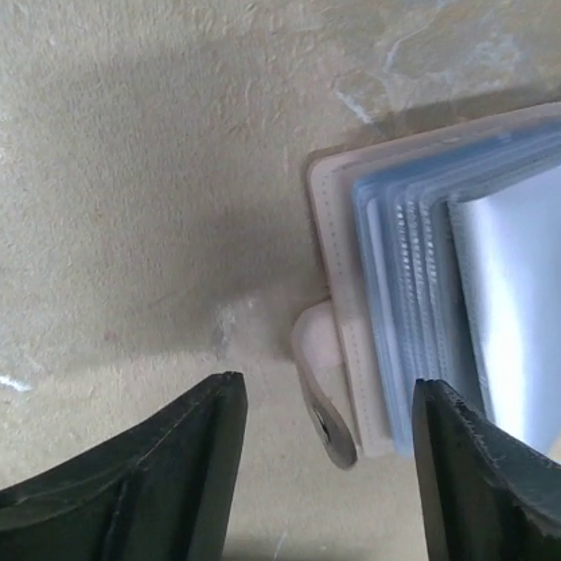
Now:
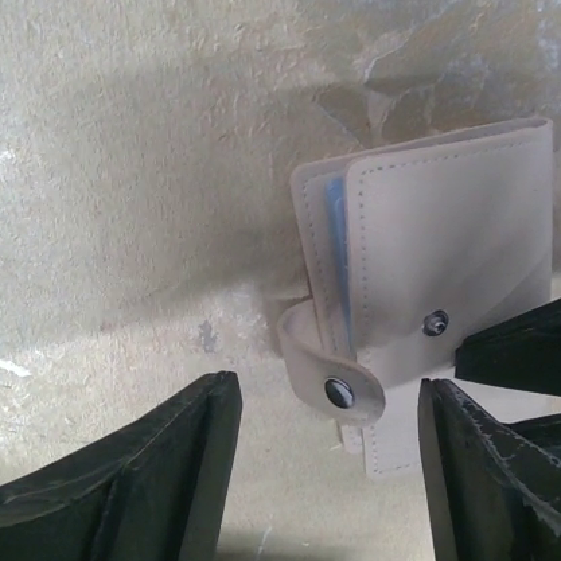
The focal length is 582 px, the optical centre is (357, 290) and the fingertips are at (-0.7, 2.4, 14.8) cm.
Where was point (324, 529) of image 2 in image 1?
[341, 532]
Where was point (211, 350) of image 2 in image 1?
[223, 357]
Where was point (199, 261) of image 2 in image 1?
[210, 265]
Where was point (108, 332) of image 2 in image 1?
[113, 342]
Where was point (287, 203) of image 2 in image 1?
[304, 200]
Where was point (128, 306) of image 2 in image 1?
[134, 314]
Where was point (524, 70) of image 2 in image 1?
[556, 51]
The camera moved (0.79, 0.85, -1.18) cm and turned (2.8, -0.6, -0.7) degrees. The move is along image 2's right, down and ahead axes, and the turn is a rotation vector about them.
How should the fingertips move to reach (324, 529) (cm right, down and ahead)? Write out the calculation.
Same point in image 1: (341, 532)
Lens distortion: small
Corrected for the turn = (341, 532) rotated by (-2.8, 0.6, 0.7) degrees = (344, 566)
Parallax in y = 566 - 529 = 37 px
Pixels from centre = 566 - 290 = 276 px
Depth = (focal length * move down - pixels from centre * move ahead) / parallax = (582 * 0.85 - 276 * (-1.18)) / 37 = (494.7 - (-325.68)) / 37 = 820.38 / 37 = 22.2 cm
Right of the camera = (x - centre x) * depth / focal length = (324 - 357) * 22.2 / 582 = -1.3 cm
Down from the camera = (y - centre y) * depth / focal length = (529 - 290) * 22.2 / 582 = 9.1 cm
From the fingertips = (right, down, depth) - fingertips = (-1.3, 9.1, 22.2) - (-0.7, 2.4, 14.8) = (-0.6, 6.7, 7.4) cm
If I closed now, would that point be between the fingertips? no
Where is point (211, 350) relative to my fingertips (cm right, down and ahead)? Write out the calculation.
Same point in image 1: (223, 357)
Lens distortion: small
Corrected for the turn = (223, 357) rotated by (-2.8, 0.6, 0.7) degrees = (228, 384)
Parallax in y = 384 - 350 = 34 px
Pixels from centre = 384 - 290 = 94 px
Depth = (focal length * move down - pixels from centre * move ahead) / parallax = (582 * 0.85 - 94 * (-1.18)) / 34 = (494.7 - (-110.92)) / 34 = 605.62 / 34 = 17.8 cm
Right of the camera = (x - centre x) * depth / focal length = (211 - 357) * 17.8 / 582 = -4.5 cm
Down from the camera = (y - centre y) * depth / focal length = (350 - 290) * 17.8 / 582 = 1.8 cm
From the fingertips = (right, down, depth) - fingertips = (-4.5, 1.8, 17.8) - (-0.7, 2.4, 14.8) = (-3.8, -0.6, 3.0) cm
If I closed now, would that point be between the fingertips? no
